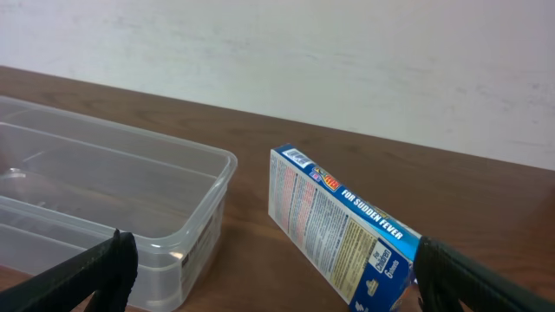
Question: Sideways, where's the blue Kool Fever box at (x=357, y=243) compared to the fingertips (centimeters)? A rough figure will do.
Answer: right by 7 cm

Question: What's the remaining forward stroke to the blue Kool Fever box (centimeters)? A rough figure will do.
Answer: 11 cm

